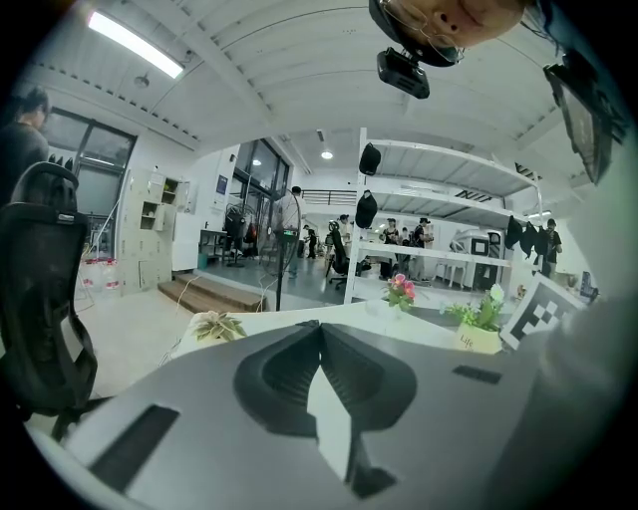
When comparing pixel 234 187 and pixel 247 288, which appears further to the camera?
pixel 234 187

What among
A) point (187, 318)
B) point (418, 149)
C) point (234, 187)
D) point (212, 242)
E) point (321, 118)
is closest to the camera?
point (418, 149)

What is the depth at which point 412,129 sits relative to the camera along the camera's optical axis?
1.425 m

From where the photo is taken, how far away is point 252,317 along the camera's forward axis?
36.9 centimetres

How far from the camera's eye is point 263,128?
1867 mm

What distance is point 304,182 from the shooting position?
292.32 inches

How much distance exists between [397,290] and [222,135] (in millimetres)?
3413

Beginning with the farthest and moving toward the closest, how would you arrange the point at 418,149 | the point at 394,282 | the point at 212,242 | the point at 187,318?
the point at 212,242
the point at 187,318
the point at 418,149
the point at 394,282

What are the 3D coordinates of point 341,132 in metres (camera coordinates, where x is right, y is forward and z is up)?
(0.799, 4.538, 4.338)

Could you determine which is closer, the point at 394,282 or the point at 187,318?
the point at 394,282

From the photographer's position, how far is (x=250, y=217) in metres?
4.416

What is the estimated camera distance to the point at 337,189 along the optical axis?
702.2 cm

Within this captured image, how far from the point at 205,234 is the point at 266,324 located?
3.374 metres

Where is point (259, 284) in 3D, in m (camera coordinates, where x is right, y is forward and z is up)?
(-0.898, 2.155, -0.474)

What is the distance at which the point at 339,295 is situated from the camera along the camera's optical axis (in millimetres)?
2013

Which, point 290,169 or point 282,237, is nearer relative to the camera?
point 282,237

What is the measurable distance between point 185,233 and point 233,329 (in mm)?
2939

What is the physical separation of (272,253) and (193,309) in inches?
52.02

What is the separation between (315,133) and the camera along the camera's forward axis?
187.85 inches

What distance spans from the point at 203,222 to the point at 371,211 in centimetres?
351.9

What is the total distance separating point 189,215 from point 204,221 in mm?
760

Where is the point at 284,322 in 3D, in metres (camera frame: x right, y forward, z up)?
(-0.092, 0.372, -0.184)

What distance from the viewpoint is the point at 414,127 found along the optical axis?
1402mm
